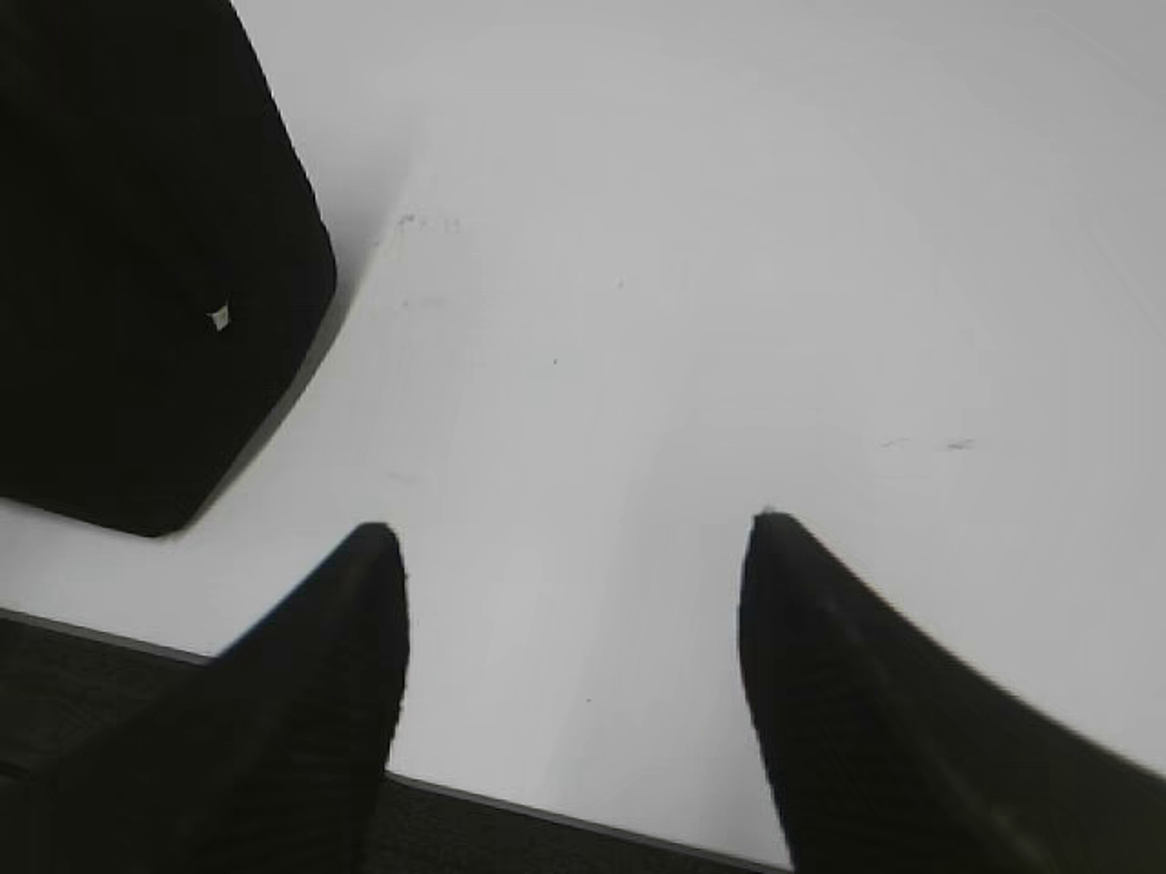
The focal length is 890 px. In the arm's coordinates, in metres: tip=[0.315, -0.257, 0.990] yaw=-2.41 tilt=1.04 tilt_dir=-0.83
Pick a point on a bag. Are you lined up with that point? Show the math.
Bag: pixel (168, 264)
Spot straight below the gripper: (580, 850)
Error right in the image: about -0.146 m
Error up in the image: about 0.182 m
Image right, in the arm's axes = (cos(yaw), sin(yaw)) = (cos(-2.41), sin(-2.41)) = (-0.744, -0.668)
Image up, in the arm's axes = (-sin(yaw), cos(yaw)) = (0.668, -0.744)
Move = error right * image right + error up * image up = -0.146 * (-0.744, -0.668) + 0.182 * (0.668, -0.744) = (0.230, -0.038) m
Target = tip + move = (0.315, -0.257) + (0.230, -0.038) = (0.545, -0.295) m
Distance to move = sqrt(0.230^2 + (-0.038)^2) = 0.233 m
Lined up (within 0.02 m)? 0.233 >= 0.02, so no
